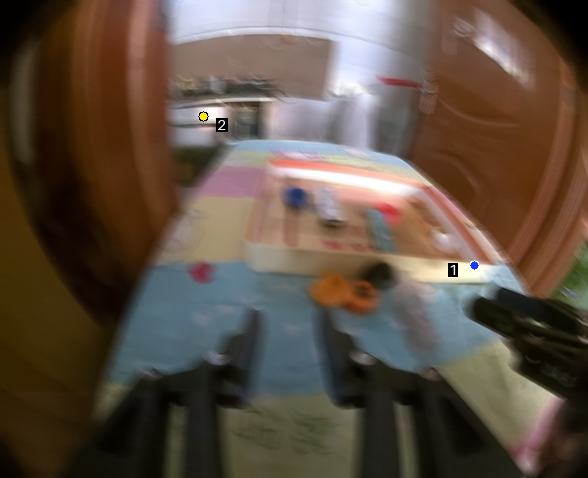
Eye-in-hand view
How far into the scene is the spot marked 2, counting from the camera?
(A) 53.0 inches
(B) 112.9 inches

A

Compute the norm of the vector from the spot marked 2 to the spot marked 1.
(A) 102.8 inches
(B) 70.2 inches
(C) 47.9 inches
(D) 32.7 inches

B

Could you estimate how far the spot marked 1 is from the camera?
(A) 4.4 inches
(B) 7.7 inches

B

